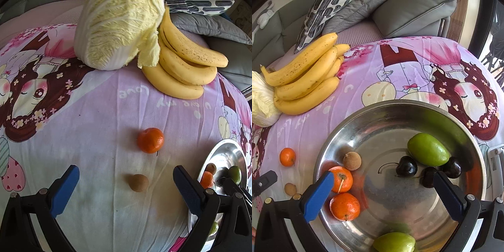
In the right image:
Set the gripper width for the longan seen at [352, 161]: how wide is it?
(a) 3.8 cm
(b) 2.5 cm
(b) 2.5 cm
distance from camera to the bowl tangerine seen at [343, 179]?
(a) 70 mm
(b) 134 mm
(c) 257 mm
(b) 134 mm
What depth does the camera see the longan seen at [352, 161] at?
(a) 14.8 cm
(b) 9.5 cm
(a) 14.8 cm
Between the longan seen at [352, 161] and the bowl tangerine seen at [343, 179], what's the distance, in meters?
0.026 m
